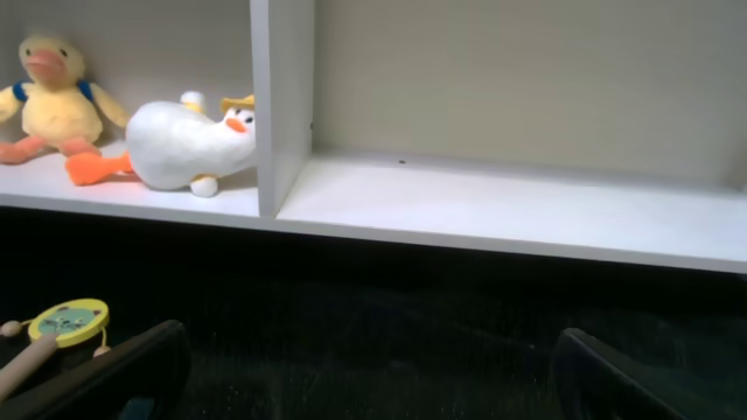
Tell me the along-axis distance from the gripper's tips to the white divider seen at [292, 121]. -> Roughly 27.5 centimeters.
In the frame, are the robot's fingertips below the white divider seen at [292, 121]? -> Yes.
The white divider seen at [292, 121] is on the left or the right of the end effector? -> Left.
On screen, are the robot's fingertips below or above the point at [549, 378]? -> Above.
